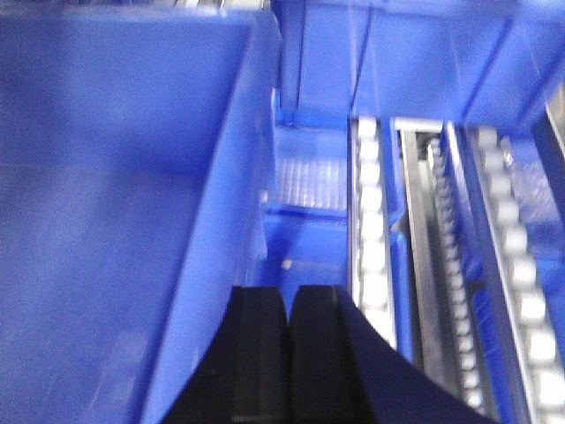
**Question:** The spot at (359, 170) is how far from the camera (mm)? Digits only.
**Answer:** 493

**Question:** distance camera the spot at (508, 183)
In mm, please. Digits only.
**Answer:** 487

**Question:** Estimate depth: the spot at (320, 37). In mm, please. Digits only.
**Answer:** 446

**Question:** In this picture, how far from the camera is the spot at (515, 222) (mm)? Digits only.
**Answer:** 460

